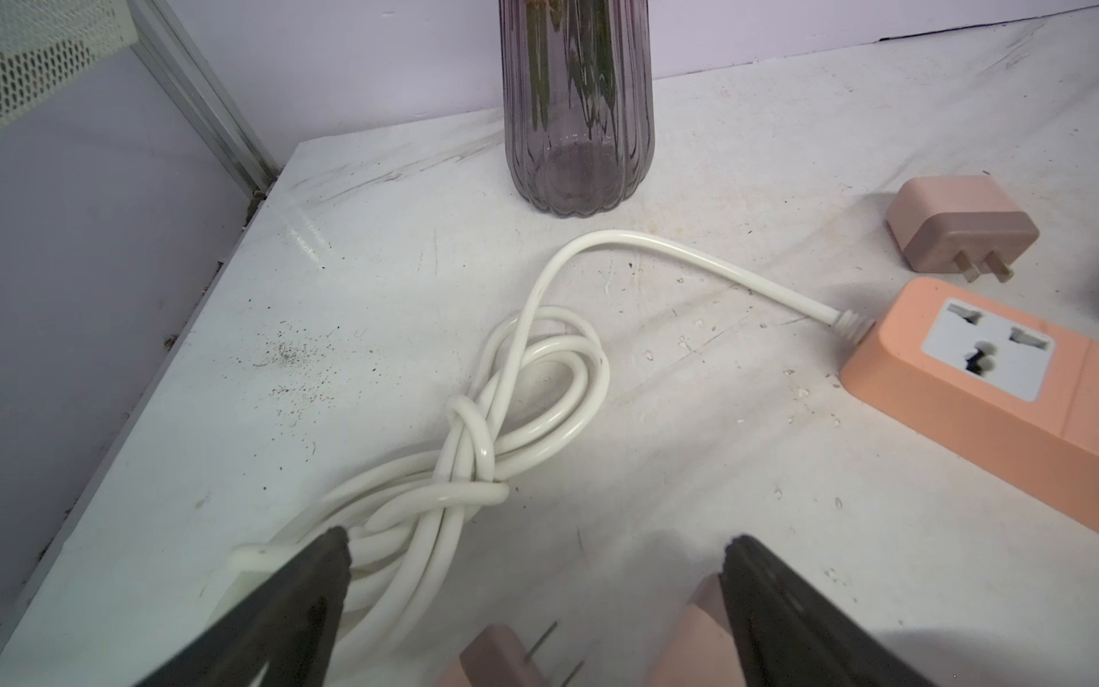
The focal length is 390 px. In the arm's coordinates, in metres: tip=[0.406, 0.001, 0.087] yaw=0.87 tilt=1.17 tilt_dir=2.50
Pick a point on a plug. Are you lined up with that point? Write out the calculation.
Plug: pixel (499, 657)
Spot straight below the gripper: (568, 601)
Gap right in the image ≈ -0.020 m
Gap up in the image ≈ -0.017 m
Image right, in the arm's axes = (cos(yaw), sin(yaw)) = (cos(0.87), sin(0.87)) = (0.645, 0.764)
Image up, in the arm's axes = (-sin(yaw), cos(yaw)) = (-0.764, 0.645)
Move = gap right × image right + gap up × image up = -0.020 × (0.645, 0.764) + (-0.017) × (-0.764, 0.645) = (0.000, -0.026) m
Target = tip + move = (0.406, 0.001) + (0.000, -0.026) = (0.406, -0.025) m
Length of the move = √(0.000² + (-0.026)²) = 0.026 m
Lined up (within 0.02 m)? 0.026 ≥ 0.02, so no
